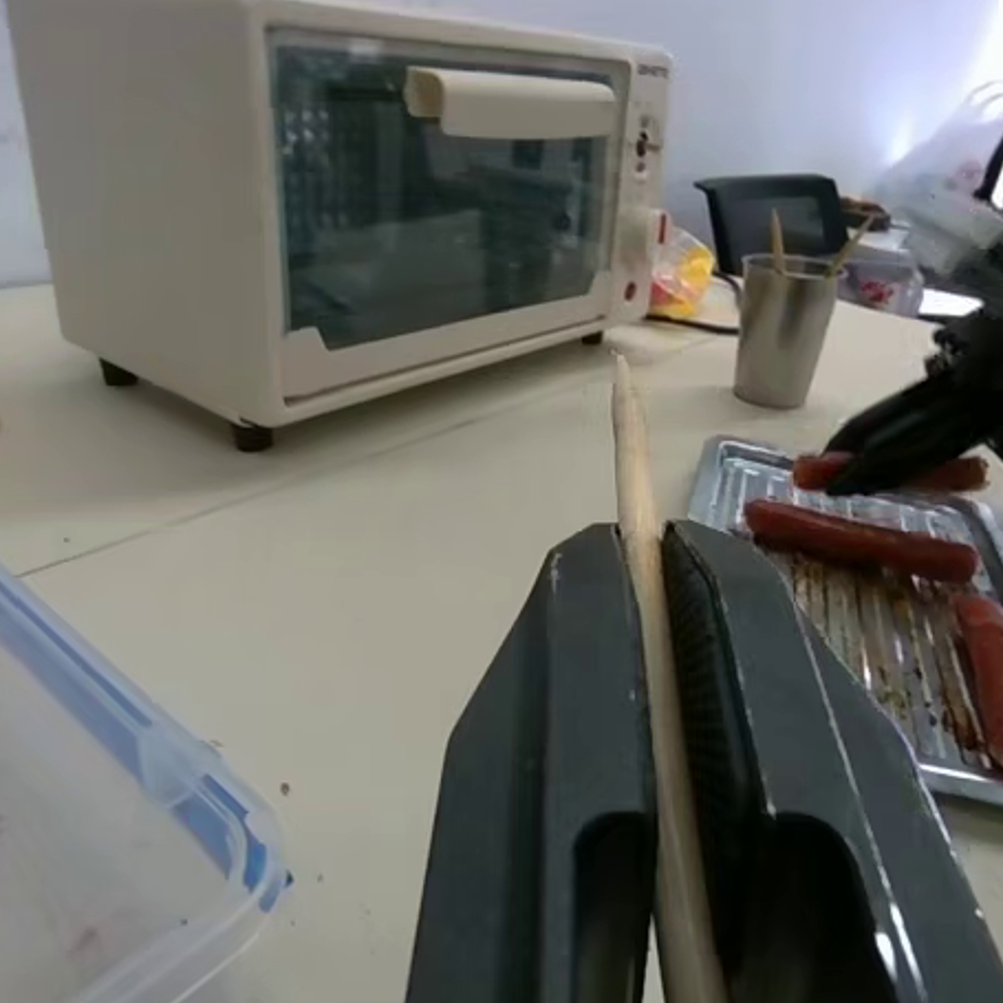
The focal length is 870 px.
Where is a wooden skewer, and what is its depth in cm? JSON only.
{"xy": [693, 979], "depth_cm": 6.3}
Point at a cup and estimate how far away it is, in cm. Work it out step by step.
Location: (785, 314)
Edges: (780, 406), (792, 257)
Apparent span = √((792 - 780)² + (406 - 257)²) = 149 px
Real span ≈ 10.0 cm
Distance from the camera = focal length · real span / apparent span = 870 · 10.0 / 149 = 58.4 cm
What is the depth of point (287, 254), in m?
0.388
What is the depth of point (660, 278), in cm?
73.1
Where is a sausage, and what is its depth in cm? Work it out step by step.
Location: (829, 538)
Edges: (745, 518), (975, 570)
Apparent span = √((975 - 745)² + (570 - 518)²) = 236 px
Real span ≈ 9.3 cm
Distance from the camera = focal length · real span / apparent span = 870 · 9.3 / 236 = 34.3 cm
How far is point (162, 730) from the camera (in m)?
0.199
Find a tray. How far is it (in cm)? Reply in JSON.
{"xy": [887, 627], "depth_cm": 32.1}
